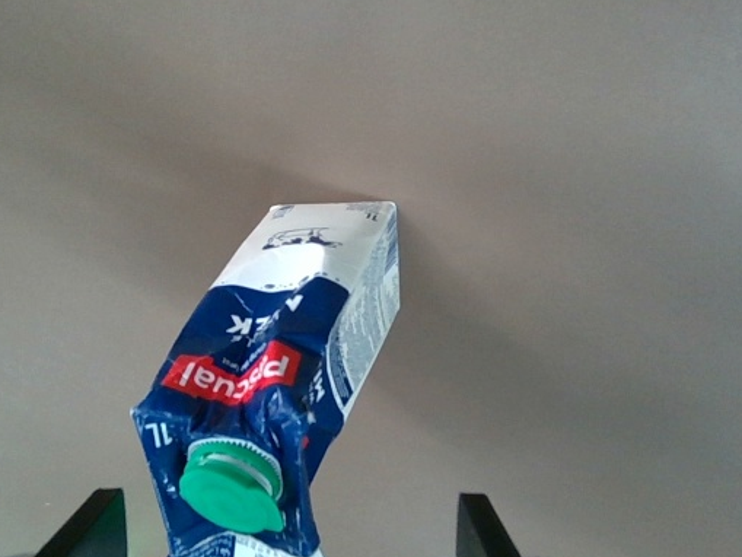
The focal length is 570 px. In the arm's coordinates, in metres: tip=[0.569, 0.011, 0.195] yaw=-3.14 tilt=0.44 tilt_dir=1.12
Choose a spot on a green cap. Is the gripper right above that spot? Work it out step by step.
Green cap: at (232, 481)
Going straight down, the gripper lands at: (307, 472)
Gap right in the picture ≈ -0.019 m
Gap up in the picture ≈ 0.007 m
Picture right, in the arm's axes = (cos(yaw), sin(yaw)) = (cos(-3.14), sin(-3.14)) = (-1.000, -0.002)
Picture up, in the arm's axes = (-sin(yaw), cos(yaw)) = (0.002, -1.000)
Move = gap right · picture right + gap up · picture up = -0.019 · (-1.000, -0.002) + 0.007 · (0.002, -1.000) = (0.019, -0.007) m
New position = tip + move = (0.569, 0.011) + (0.019, -0.007) = (0.588, 0.004) m
Distance to move = √(0.019² + (-0.007)²) = 0.02025 m
Lined up (within 0.02 m)? 0.02025 ≥ 0.02, so no
